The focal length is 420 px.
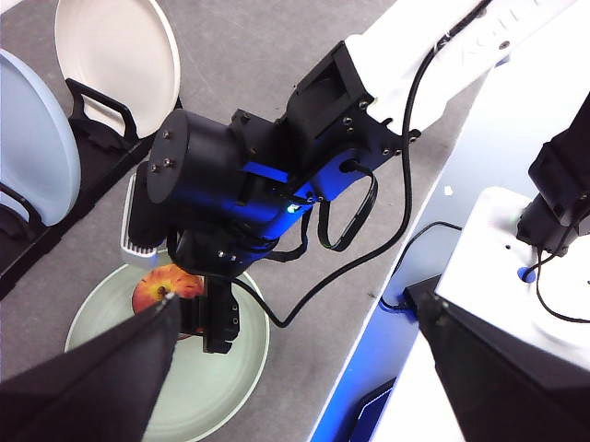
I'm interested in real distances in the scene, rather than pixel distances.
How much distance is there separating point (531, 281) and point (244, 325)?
0.319 m

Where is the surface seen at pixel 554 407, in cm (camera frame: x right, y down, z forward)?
(4.5, 3.3, 7.5)

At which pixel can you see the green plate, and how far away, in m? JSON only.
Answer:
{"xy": [221, 386], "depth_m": 0.408}

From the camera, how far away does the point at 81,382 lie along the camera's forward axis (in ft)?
0.267

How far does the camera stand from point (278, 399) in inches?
16.18

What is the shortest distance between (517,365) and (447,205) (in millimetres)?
1348

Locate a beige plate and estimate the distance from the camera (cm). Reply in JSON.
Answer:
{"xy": [114, 52], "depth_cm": 52.9}

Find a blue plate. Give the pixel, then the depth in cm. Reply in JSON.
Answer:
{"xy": [32, 139], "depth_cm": 45.8}

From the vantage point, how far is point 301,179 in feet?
0.824

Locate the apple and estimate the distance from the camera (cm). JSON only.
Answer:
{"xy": [151, 286], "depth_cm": 38.3}

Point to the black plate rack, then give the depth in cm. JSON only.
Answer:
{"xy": [100, 102], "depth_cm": 51.8}

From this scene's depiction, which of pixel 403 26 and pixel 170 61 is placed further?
pixel 170 61

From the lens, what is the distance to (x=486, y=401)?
9.7 cm

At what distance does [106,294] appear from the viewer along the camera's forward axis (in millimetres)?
450

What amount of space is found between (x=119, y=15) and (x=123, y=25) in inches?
0.47

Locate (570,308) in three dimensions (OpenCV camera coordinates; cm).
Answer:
(29.0, 9.5, 45.5)

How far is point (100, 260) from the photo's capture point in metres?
0.486

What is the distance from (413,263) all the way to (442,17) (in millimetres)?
1138

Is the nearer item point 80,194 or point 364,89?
point 364,89

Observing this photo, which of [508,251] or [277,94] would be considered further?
[277,94]

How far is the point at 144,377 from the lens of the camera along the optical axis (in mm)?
105

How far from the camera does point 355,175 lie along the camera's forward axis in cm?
25.8
